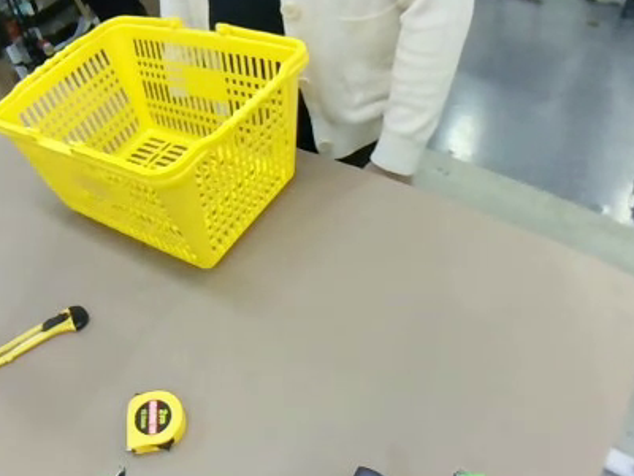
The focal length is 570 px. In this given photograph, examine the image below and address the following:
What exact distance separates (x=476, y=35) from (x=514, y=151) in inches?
37.26

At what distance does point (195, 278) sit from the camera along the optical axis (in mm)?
662

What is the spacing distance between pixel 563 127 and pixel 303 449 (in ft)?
6.94

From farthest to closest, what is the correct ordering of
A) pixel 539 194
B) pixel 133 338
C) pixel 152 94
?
pixel 539 194, pixel 152 94, pixel 133 338

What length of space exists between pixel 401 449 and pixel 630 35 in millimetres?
3113

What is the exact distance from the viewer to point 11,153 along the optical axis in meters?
0.91

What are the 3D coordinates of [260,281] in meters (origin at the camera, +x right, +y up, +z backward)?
(-0.064, -0.049, -0.649)

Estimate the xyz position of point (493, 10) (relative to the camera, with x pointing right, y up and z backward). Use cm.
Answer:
(99.2, 129.3, -296.0)

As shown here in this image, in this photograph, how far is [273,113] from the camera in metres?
0.62

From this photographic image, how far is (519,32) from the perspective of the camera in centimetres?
278.8

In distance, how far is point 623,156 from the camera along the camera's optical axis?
2092mm

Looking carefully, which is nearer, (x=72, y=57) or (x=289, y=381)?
(x=289, y=381)

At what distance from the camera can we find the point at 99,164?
54.3cm

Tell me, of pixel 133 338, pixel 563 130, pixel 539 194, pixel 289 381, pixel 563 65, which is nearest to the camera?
pixel 289 381

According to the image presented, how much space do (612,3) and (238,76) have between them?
10.666 feet

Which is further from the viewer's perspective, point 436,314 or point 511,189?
point 511,189

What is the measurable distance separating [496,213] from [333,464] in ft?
5.19

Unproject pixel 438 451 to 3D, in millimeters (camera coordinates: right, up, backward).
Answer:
(114, -194, -495)

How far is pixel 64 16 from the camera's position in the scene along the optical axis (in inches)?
112.77

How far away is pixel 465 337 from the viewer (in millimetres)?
573

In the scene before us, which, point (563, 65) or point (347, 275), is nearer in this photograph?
point (347, 275)

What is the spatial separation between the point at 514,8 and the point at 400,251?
286.5 cm

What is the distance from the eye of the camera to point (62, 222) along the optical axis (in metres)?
0.76
